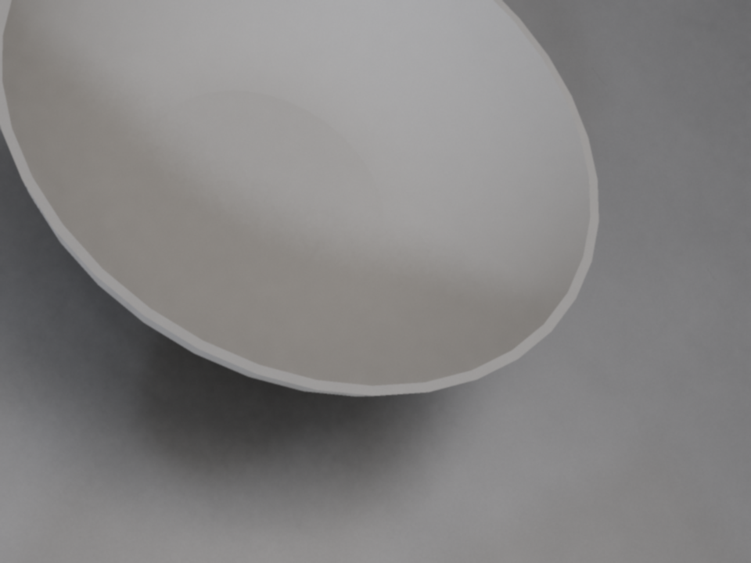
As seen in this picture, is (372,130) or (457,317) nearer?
(457,317)

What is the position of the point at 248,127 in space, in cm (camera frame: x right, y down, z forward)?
(-4.1, -4.9, 53.2)

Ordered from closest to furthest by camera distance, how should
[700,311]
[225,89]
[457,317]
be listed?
[457,317] < [225,89] < [700,311]

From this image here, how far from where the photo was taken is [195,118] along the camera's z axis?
52.5 cm

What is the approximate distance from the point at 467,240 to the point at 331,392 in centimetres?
10.4

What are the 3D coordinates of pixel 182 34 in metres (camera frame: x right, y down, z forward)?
(-0.062, -0.079, 0.534)

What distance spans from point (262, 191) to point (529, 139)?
89mm

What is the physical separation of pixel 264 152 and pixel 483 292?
0.274 ft

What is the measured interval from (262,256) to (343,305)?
0.095 ft

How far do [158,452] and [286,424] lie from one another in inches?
1.61

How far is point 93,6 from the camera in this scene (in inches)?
19.99

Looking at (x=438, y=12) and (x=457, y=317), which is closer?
(x=457, y=317)

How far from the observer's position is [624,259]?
57.2cm

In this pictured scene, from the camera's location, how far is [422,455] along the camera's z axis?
0.49 m

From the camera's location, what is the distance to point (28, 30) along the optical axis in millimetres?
478

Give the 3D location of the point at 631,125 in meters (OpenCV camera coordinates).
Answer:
(0.094, -0.057, 0.611)

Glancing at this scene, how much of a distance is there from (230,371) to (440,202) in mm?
99

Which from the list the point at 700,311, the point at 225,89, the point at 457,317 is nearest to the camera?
the point at 457,317

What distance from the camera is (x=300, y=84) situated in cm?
55.0

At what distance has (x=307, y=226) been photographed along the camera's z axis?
1.705 feet

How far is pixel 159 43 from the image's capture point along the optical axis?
528 mm

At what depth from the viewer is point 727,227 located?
60.1 centimetres
